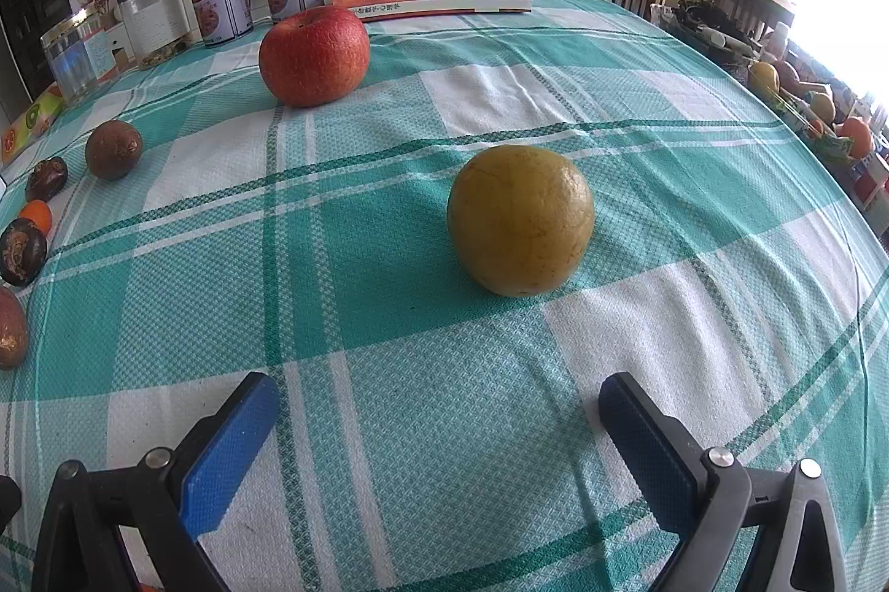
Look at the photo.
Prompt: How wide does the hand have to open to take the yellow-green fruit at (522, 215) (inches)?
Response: 1.8 in.

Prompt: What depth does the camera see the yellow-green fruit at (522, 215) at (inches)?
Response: 4.0 in.

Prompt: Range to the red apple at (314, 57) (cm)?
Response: 17.3 cm.

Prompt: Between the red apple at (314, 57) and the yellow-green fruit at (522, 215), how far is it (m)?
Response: 0.151 m.

